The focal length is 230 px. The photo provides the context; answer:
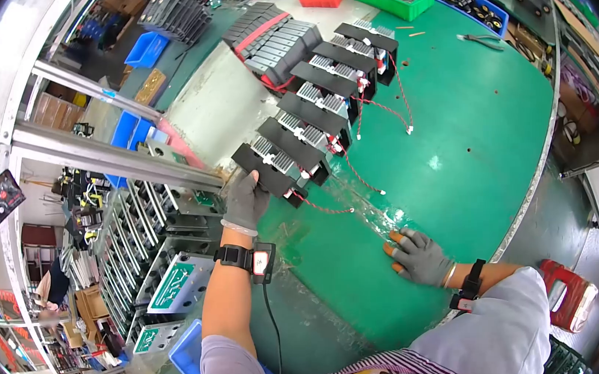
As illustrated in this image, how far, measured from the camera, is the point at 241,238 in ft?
1.222

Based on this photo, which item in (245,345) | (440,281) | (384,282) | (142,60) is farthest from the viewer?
(142,60)

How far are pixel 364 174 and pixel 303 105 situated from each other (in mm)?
190

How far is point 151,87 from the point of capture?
2.507ft

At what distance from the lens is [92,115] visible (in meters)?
1.095

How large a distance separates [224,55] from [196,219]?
0.557 meters

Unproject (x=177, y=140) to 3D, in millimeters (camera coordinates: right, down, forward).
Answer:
(-407, -156, 671)

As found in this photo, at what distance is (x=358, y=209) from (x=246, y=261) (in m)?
0.248

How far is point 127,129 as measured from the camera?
747mm

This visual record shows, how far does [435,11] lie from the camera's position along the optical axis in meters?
0.430

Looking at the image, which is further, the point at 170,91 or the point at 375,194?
the point at 170,91

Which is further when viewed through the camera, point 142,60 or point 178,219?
point 142,60

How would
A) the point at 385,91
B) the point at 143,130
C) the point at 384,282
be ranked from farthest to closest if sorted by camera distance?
the point at 143,130 → the point at 385,91 → the point at 384,282

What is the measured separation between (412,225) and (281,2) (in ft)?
2.876

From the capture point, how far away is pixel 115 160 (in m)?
0.289

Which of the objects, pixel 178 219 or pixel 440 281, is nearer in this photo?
pixel 440 281

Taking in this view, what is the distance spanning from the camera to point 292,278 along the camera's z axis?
48.9 centimetres

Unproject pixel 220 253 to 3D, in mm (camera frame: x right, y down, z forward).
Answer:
(-131, 111, 350)

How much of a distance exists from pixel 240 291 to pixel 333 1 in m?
0.797

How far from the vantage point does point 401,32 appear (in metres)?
0.473

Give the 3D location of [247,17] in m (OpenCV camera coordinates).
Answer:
(-0.135, -0.450, 0.466)

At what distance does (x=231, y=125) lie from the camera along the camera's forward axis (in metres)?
0.611

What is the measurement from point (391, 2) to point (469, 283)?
0.709 m
